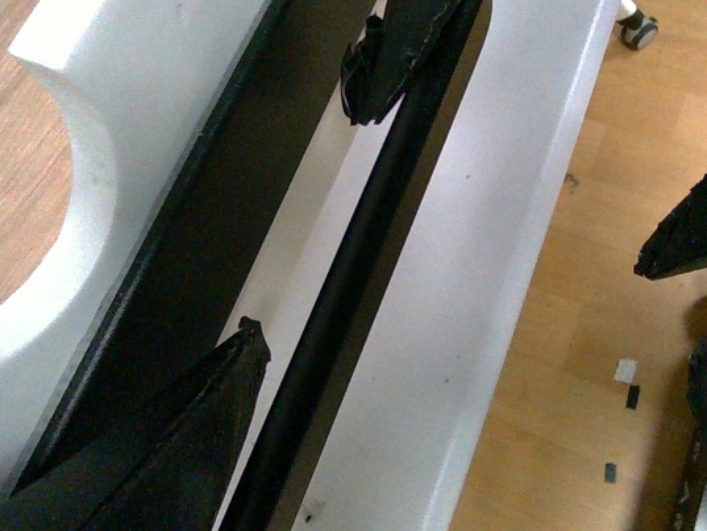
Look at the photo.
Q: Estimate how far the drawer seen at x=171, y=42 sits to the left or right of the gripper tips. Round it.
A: 5 cm left.
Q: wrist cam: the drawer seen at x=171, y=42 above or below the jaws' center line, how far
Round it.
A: 5 cm up.
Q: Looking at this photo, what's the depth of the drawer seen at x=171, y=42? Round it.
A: 8 cm.
